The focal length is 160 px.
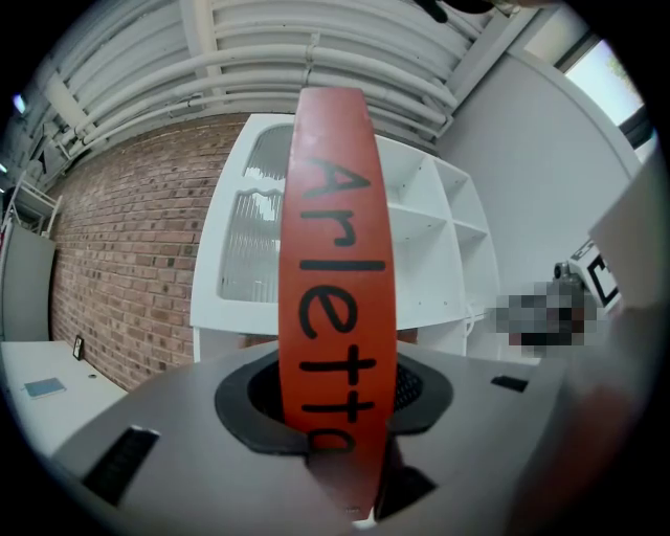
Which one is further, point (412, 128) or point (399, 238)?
point (412, 128)

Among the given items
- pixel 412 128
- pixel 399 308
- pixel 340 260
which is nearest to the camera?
pixel 340 260

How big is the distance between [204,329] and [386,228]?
399 mm

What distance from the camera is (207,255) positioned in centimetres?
27.2

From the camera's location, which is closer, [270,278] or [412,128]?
[270,278]

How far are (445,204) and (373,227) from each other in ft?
1.951

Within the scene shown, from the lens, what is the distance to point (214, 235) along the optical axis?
0.283 metres

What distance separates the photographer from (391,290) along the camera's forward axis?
6.1cm

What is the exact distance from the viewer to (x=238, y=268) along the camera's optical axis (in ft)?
0.953

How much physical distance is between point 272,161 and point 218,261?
11.14 inches

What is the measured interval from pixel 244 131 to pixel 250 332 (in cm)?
54.8

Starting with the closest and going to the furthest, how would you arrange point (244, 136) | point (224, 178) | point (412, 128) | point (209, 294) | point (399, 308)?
point (209, 294), point (224, 178), point (244, 136), point (399, 308), point (412, 128)

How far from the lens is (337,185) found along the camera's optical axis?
6.6 centimetres

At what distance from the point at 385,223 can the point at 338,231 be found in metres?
0.021

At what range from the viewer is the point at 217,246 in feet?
0.921

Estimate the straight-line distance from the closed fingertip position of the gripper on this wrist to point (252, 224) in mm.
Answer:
310

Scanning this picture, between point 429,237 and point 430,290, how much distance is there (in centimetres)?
20.1

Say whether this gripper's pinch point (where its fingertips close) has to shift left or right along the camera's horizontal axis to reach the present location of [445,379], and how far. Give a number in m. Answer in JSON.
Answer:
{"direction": "right", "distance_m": 0.036}

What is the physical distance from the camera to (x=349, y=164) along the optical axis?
0.068 m

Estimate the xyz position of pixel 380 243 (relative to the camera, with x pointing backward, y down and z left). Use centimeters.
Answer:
(-6.3, -0.9, -1.9)

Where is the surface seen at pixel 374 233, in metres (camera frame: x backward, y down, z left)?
(-0.063, -0.013, -0.016)

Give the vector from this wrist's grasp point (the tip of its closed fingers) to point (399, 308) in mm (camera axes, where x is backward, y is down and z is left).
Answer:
(-497, 124, -256)

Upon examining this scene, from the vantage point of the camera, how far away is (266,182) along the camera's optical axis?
13.00 inches

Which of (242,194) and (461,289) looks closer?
(242,194)

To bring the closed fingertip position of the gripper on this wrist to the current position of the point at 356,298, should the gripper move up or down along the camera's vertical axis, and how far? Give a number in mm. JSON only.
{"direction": "up", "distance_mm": 40}

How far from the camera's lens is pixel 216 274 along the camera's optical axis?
0.270 meters

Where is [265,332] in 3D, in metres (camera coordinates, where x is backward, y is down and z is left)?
(-0.271, 0.128, 0.131)
